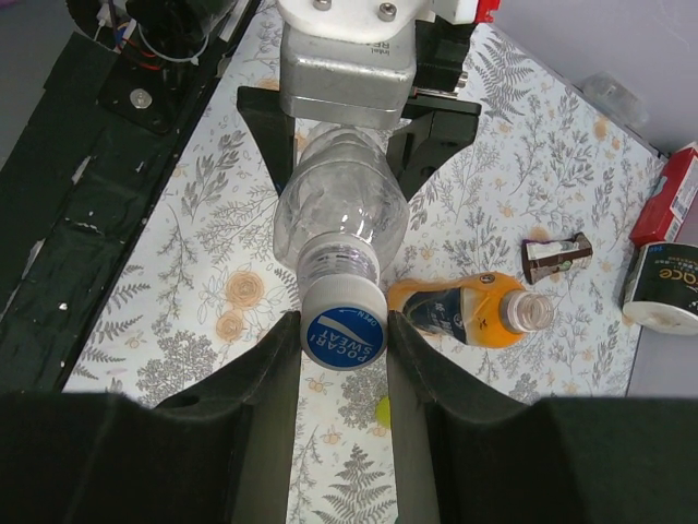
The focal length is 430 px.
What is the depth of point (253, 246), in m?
0.456
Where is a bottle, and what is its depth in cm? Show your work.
Position in the image: (343, 213)
Edge pixels: (274, 235), (393, 257)
Span in pixels = √((393 - 274)² + (257 - 235)²) = 121 px
Physical span ≈ 5.3 cm
Distance from the camera = focal length × physical span / span in pixels = 430 × 5.3 / 121 = 18.8 cm
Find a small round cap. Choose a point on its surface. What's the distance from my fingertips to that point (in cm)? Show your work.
Where the fingertips would meet: at (345, 322), depth ≈ 14.9 cm
Small round cap: at (345, 306), depth ≈ 12.8 cm
Ahead = object depth - fingertip depth = 12.8 - 14.9 = -2.1 cm
Right of the fingertips ≈ 0.0 cm
Down from the fingertips ≈ -0.7 cm
Straight-line distance = √(ahead² + right² + down²) = √((-2.1)² + 0.0² + (-0.7)²) = 2.2 cm
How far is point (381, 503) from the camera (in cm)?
49.2
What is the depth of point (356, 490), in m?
0.483
